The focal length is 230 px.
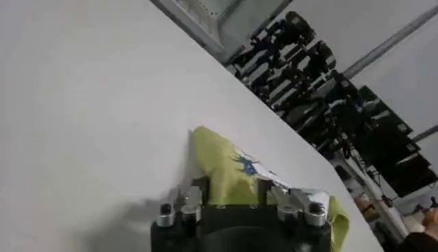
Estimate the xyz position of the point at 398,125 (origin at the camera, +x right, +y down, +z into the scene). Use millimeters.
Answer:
(1201, -22, 1508)

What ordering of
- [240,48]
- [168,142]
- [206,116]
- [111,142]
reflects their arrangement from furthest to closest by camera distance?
1. [240,48]
2. [206,116]
3. [168,142]
4. [111,142]

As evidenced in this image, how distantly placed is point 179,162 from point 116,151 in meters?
0.063

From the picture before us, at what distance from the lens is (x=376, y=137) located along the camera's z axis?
5.403 ft

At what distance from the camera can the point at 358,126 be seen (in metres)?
1.480

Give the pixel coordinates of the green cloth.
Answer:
(220,165)

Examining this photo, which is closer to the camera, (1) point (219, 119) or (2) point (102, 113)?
(2) point (102, 113)

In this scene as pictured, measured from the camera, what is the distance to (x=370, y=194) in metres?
1.504

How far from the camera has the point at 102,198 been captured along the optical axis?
14.2 centimetres

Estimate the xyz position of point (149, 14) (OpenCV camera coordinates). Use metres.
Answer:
(-0.124, -0.201, 0.395)

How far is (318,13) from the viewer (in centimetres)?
145.9

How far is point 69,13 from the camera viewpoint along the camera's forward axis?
231mm

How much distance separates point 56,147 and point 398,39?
2178mm

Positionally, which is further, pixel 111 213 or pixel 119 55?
pixel 119 55

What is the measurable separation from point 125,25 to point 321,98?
1343 millimetres

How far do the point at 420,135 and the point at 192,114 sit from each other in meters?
2.941

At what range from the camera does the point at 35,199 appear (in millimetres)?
117

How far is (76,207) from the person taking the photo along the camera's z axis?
5.06 inches
